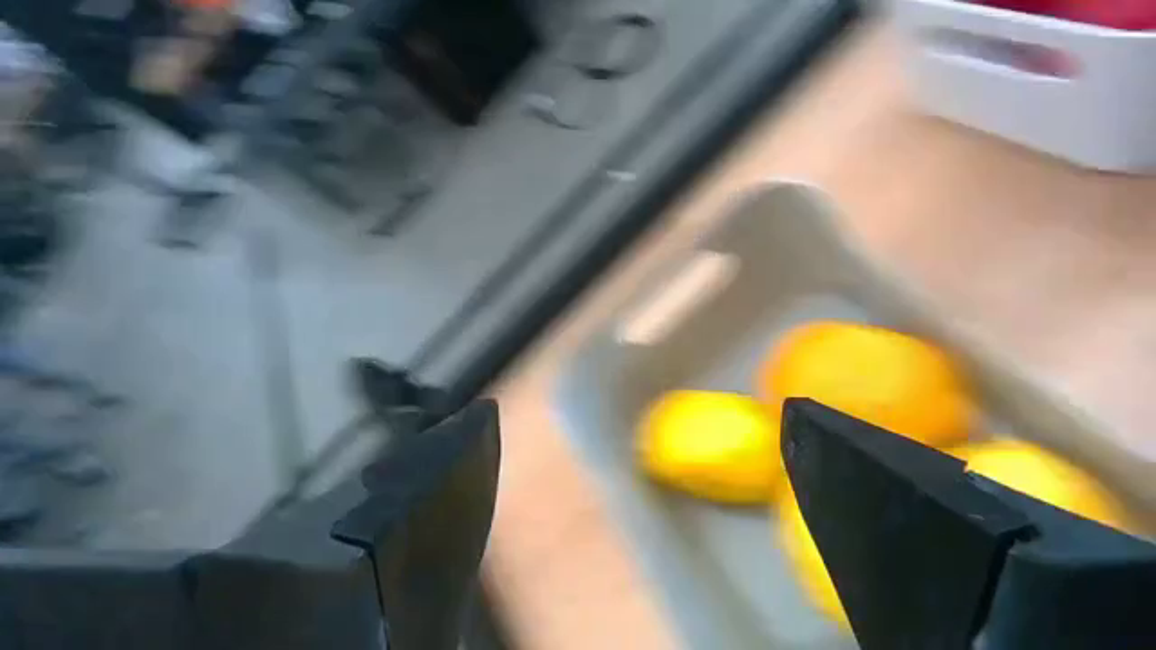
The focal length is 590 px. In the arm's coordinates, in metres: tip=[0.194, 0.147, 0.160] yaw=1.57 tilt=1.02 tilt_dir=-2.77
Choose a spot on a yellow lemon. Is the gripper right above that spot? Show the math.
Yellow lemon: at (708, 432)
Where the gripper would land: (826, 578)
Offset right in the image ≈ -0.028 m
Offset up in the image ≈ 0.055 m
Image right, in the arm's axes = (cos(yaw), sin(yaw)) = (cos(1.57), sin(1.57)) = (0.001, 1.000)
Image up, in the arm's axes = (-sin(yaw), cos(yaw)) = (-1.000, 0.001)
Move = offset right × image right + offset up × image up = -0.028 × (0.001, 1.000) + 0.055 × (-1.000, 0.001) = (-0.055, -0.028) m
New position = tip + move = (0.194, 0.147) + (-0.055, -0.028) = (0.139, 0.119) m
Length of the move = √((-0.055)² + (-0.028)²) = 0.062 m
Lined up (within 0.02 m)? 0.062 ≥ 0.02, so no
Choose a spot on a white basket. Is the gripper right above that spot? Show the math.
White basket: at (1077, 114)
Where the gripper would land: (826, 578)
Offset right in the image ≈ 0.138 m
Offset up in the image ≈ 0.153 m
Image right, in the arm's axes = (cos(yaw), sin(yaw)) = (cos(1.57), sin(1.57)) = (0.001, 1.000)
Image up, in the arm's axes = (-sin(yaw), cos(yaw)) = (-1.000, 0.001)
Move = offset right × image right + offset up × image up = 0.138 × (0.001, 1.000) + 0.153 × (-1.000, 0.001) = (-0.153, 0.138) m
New position = tip + move = (0.194, 0.147) + (-0.153, 0.138) = (0.041, 0.285) m
Length of the move = √((-0.153)² + 0.138²) = 0.206 m
Lined up (within 0.02 m)? 0.206 ≥ 0.02, so no
